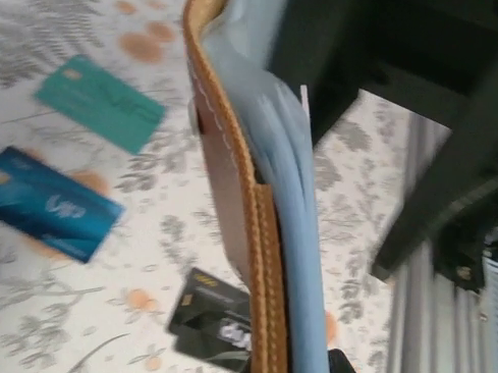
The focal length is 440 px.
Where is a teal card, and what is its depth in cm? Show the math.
Location: (80, 91)
Endpoints: (53, 73), (150, 135)
Size in the image = √((150 - 53)² + (135 - 73)²) = 115 px
True size ≈ 8.7 cm
Depth = focal length · true size / size in the image = 440 · 8.7 / 115 = 33.3 cm
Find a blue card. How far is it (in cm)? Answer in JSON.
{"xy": [30, 196], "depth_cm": 28.1}
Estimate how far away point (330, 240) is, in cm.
40.9
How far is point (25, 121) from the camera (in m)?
0.307
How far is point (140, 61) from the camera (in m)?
0.401
